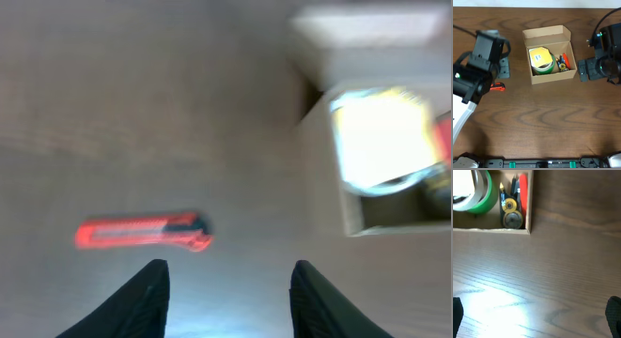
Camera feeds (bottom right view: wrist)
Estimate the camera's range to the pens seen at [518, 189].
12.0 inches
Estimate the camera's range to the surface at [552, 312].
13.4 inches
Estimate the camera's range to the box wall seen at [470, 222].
12.8 inches
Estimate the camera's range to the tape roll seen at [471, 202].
10.1 inches
